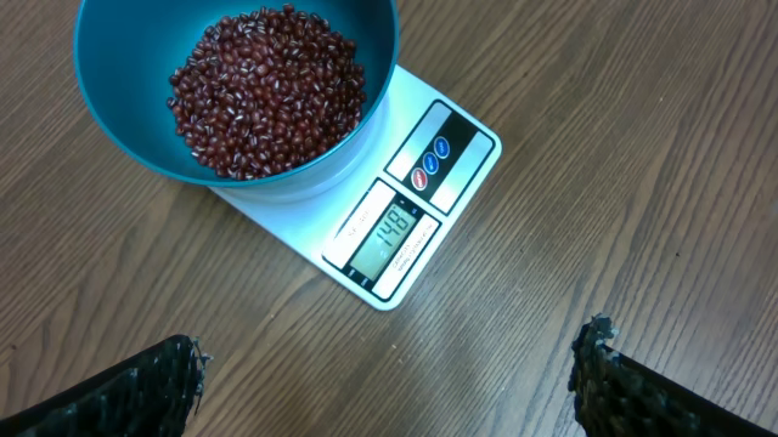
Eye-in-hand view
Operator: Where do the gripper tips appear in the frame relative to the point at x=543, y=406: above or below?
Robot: The gripper tips appear above the point at x=543, y=406 in the frame.
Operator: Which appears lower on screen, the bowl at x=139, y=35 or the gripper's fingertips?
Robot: In the image, the gripper's fingertips appear lower than the bowl at x=139, y=35.
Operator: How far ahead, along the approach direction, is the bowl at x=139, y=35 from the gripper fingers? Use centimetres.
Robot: Looking down the gripper's axis, the fingertips are behind the bowl at x=139, y=35 by 18 centimetres.
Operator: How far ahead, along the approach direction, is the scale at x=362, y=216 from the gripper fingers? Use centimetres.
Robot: Looking down the gripper's axis, the fingertips are behind the scale at x=362, y=216 by 17 centimetres.
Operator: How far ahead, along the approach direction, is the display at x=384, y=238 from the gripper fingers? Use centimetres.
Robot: Looking down the gripper's axis, the fingertips are behind the display at x=384, y=238 by 17 centimetres.
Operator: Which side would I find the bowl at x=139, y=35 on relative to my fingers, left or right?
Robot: The lateral correction needed for the bowl at x=139, y=35 is to the left.
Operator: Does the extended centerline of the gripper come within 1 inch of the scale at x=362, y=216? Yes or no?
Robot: No.
